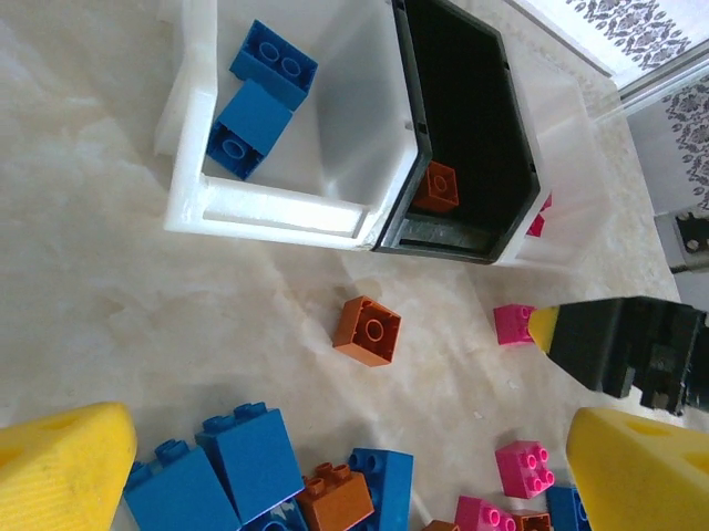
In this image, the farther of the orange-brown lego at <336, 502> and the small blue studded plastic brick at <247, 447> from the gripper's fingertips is the orange-brown lego.
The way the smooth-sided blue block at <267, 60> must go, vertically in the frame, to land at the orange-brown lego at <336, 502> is down.
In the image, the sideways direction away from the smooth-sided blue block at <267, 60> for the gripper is right.
